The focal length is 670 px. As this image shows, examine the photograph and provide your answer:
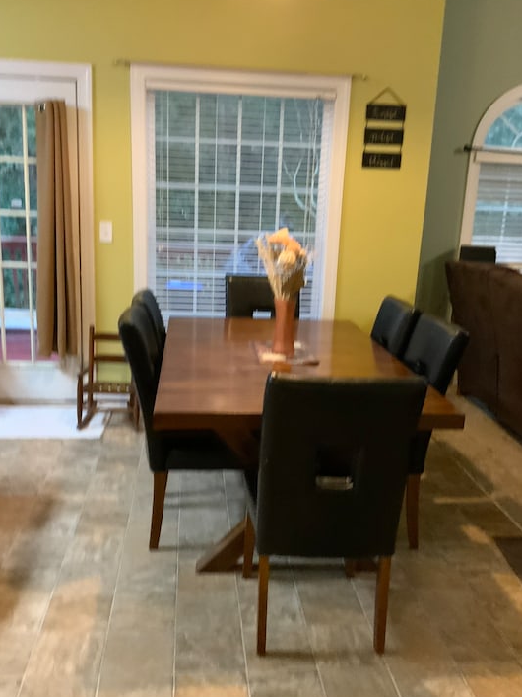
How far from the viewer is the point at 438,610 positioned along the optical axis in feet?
7.63

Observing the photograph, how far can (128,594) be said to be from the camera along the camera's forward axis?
7.66ft

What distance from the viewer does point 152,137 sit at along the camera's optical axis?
13.5ft

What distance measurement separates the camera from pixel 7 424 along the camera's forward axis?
3.95 m

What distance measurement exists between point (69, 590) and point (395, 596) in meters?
1.18

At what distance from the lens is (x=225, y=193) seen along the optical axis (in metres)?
4.28

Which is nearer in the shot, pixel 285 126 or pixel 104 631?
pixel 104 631

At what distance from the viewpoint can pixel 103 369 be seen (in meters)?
4.33

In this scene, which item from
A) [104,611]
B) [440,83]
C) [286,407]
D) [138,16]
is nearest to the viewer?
[286,407]

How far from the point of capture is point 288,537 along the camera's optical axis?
2.00m

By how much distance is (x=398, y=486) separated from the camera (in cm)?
197

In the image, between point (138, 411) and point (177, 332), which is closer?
point (177, 332)

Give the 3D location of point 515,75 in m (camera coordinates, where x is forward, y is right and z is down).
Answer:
(5.15, 1.93, -2.07)

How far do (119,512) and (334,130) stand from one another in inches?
105

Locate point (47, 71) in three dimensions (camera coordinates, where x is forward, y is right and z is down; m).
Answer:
(3.93, -1.24, -1.60)

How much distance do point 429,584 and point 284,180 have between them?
2.71 meters

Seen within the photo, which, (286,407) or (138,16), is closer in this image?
(286,407)

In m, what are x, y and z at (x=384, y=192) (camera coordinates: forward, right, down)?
(4.31, 0.79, -1.00)

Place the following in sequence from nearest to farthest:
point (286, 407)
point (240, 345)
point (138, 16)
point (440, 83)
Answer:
point (286, 407)
point (240, 345)
point (138, 16)
point (440, 83)

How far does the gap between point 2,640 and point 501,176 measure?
16.0ft

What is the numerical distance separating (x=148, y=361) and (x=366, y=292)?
2.31 metres

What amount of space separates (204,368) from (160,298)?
2.00 m

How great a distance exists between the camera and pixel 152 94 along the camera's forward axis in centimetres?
407
